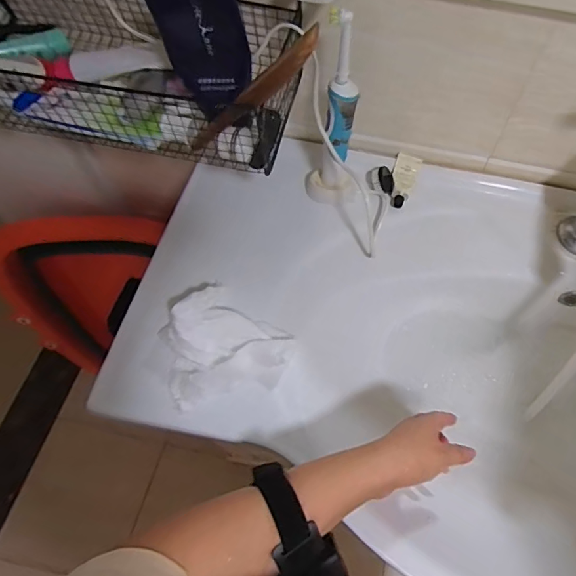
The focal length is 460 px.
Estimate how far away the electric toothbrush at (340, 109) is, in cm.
47.8
